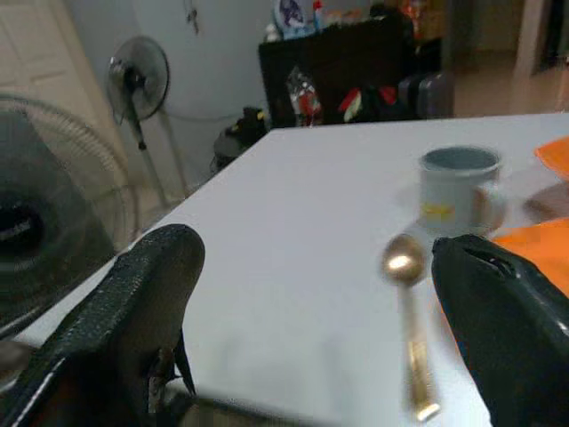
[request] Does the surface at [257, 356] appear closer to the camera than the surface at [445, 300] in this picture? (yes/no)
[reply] no
